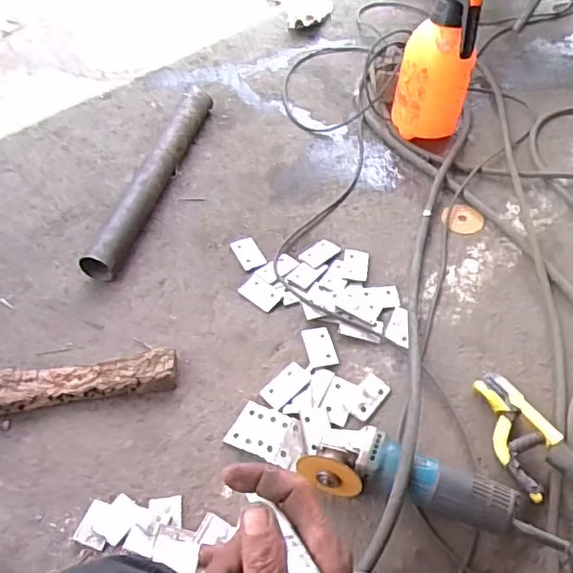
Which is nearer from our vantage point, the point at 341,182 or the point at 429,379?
the point at 429,379

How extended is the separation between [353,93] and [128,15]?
2.564 feet

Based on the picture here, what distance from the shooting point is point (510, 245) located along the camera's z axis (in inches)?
39.14

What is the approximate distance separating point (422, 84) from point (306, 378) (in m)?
0.622

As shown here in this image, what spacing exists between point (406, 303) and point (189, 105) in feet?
2.089

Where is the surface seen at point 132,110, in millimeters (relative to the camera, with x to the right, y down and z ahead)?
(-355, -405, 1295)

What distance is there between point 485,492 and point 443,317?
0.982 feet

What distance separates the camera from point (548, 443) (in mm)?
748

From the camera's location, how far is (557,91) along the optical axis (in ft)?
4.226

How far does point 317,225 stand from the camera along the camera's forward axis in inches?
40.71

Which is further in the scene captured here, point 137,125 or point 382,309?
point 137,125

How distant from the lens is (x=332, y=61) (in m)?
1.408

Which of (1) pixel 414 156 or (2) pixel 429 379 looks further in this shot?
(1) pixel 414 156

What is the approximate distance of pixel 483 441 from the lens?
0.770 meters

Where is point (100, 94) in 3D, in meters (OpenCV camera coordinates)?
(-0.449, -0.463, 1.355)

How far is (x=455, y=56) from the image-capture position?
3.350ft

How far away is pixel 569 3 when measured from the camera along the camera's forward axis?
1574 mm

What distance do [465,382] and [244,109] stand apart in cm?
79.6

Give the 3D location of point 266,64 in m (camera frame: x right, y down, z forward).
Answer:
(-0.049, -0.552, 1.400)

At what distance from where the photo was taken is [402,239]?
3.298 feet

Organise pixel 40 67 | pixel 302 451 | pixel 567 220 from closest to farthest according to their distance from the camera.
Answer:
pixel 302 451, pixel 567 220, pixel 40 67

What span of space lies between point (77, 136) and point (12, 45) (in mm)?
528

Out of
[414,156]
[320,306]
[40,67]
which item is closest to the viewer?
[320,306]
